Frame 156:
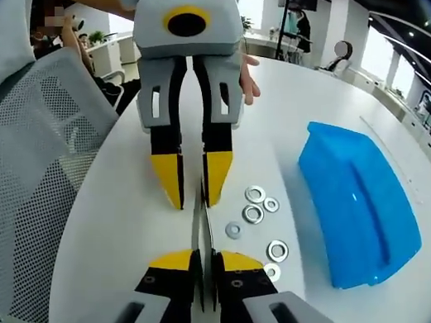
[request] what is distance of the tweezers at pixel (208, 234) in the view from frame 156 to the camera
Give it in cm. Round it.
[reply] Close to 13 centimeters.
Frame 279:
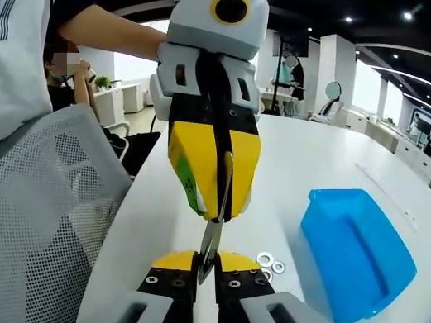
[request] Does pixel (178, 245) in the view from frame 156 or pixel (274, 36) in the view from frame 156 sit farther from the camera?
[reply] Pixel (274, 36) in the view from frame 156 is further.
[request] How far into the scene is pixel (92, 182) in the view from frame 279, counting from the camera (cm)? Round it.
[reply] Estimated at 21 centimeters.
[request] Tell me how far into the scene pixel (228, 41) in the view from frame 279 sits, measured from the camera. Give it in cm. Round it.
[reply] 11 centimeters.
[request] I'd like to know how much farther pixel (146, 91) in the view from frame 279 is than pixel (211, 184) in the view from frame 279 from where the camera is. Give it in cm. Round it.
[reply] Depth difference is 397 centimeters.
